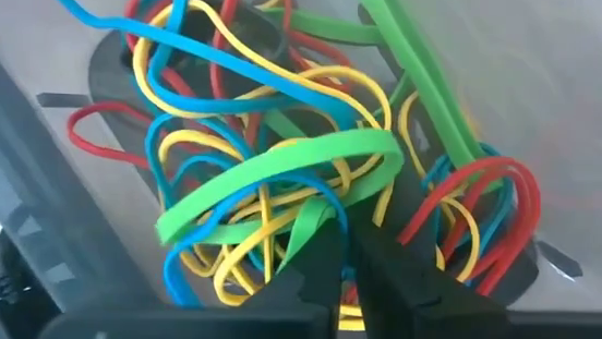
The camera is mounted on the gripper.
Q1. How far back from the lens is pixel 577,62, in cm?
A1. Close to 11.3cm.

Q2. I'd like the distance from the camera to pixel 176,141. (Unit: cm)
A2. About 11.1cm.

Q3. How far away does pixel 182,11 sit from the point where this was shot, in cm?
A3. Pixel 182,11 sits about 10.0cm away.

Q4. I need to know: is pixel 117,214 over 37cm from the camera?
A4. no

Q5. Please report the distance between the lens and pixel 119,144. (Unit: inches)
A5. 6.0in from the camera.

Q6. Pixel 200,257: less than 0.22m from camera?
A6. yes

